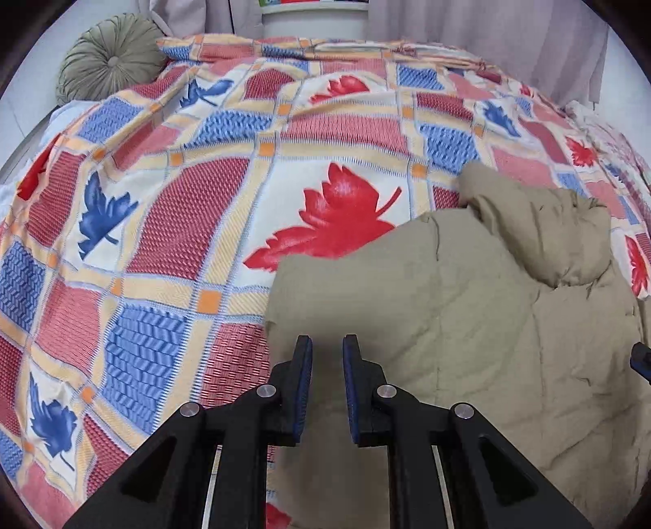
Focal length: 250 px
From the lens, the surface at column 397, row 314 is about 144mm away.
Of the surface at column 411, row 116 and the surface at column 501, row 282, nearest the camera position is the surface at column 501, row 282.
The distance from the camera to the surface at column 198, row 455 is 53mm.
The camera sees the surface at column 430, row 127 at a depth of 286mm.
